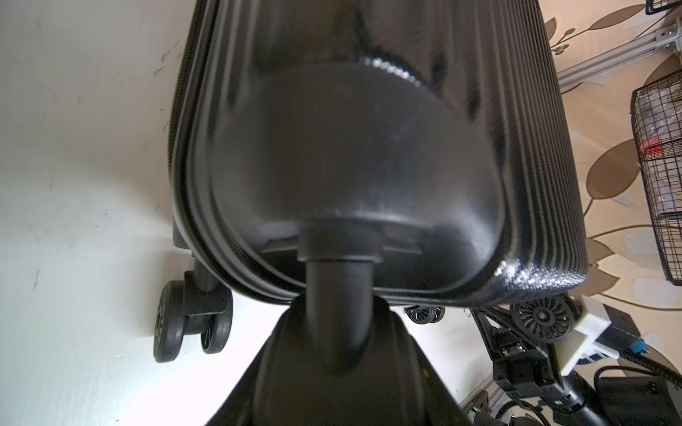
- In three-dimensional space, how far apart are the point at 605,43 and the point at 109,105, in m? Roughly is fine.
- I get 0.92 m.
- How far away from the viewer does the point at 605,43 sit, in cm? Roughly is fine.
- Its depth is about 55 cm.
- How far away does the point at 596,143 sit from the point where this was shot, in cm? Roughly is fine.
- 60 cm or so.
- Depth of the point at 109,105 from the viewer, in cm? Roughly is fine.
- It's 18 cm away.
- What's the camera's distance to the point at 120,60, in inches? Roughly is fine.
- Maybe 7 in.
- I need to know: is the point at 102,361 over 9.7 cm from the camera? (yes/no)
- Yes
